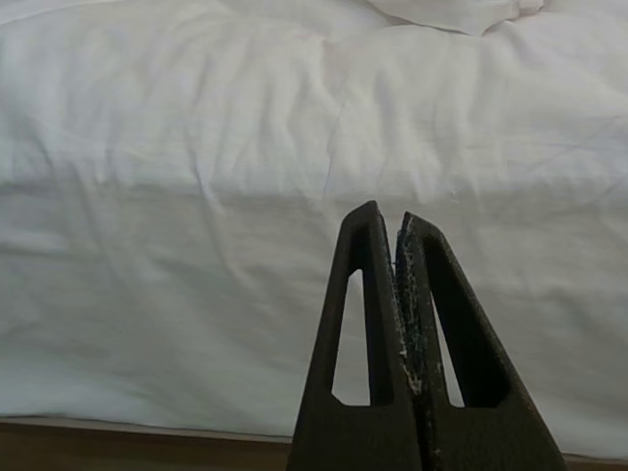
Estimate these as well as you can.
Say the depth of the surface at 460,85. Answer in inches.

The depth is 13.0 in.

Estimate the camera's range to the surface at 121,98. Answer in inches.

I'd estimate 14.1 in.

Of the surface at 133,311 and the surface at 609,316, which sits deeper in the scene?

The farther one is the surface at 133,311.

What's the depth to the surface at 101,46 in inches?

Depth: 15.1 in.

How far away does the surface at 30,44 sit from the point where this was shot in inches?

It's roughly 15.1 in from the lens.

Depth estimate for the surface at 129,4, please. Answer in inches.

17.2 in or so.

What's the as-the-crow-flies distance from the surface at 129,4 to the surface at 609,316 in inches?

About 15.4 in, straight-line.

